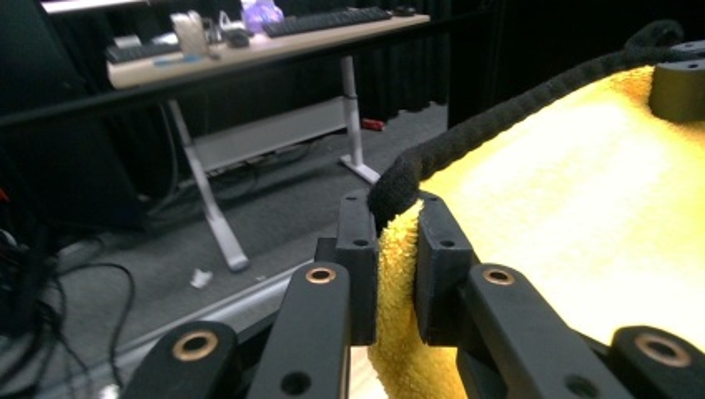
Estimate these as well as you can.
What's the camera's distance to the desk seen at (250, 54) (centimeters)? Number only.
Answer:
98
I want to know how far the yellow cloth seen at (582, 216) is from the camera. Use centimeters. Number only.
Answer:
12
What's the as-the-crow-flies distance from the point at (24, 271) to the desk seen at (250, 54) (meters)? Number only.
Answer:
1.14
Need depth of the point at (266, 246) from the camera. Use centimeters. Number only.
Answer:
145
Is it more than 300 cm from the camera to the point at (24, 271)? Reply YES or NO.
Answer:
NO.
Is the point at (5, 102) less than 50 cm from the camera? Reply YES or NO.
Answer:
NO.
